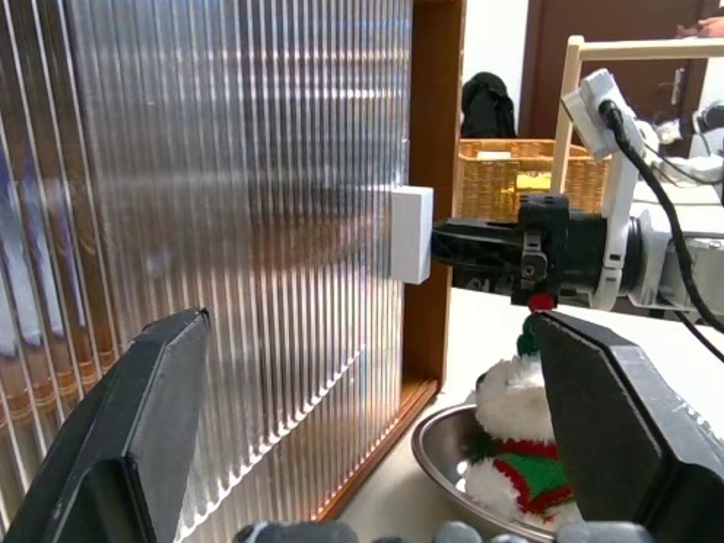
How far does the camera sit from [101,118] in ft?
0.586

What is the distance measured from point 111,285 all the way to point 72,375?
0.032 meters

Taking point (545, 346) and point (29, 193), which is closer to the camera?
point (545, 346)

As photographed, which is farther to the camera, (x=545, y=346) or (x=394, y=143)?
(x=394, y=143)

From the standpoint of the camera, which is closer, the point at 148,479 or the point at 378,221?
the point at 148,479

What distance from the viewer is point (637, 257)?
1.159 feet

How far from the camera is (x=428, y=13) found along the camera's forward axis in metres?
0.423

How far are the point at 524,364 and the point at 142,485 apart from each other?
0.298m

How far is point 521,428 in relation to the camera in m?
0.331

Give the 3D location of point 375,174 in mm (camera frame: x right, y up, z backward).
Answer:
(8, 57, -344)

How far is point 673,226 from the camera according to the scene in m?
0.322

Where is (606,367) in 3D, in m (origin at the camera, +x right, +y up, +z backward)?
(0.035, -0.014, -0.083)

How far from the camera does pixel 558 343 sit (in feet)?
0.332

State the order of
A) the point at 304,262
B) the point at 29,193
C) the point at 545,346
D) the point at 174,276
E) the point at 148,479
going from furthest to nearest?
the point at 304,262, the point at 174,276, the point at 29,193, the point at 545,346, the point at 148,479

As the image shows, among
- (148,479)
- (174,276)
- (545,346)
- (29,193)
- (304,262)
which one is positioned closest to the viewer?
(148,479)

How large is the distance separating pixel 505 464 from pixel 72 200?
0.877 ft

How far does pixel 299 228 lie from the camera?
0.927 feet

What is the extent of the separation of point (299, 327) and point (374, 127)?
12.5cm

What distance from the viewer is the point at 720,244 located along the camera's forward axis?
0.321 metres

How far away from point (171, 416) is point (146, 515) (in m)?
0.015

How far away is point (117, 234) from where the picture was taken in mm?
188

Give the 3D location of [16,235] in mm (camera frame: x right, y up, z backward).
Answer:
(-97, 10, -158)

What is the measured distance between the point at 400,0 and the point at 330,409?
0.244 metres
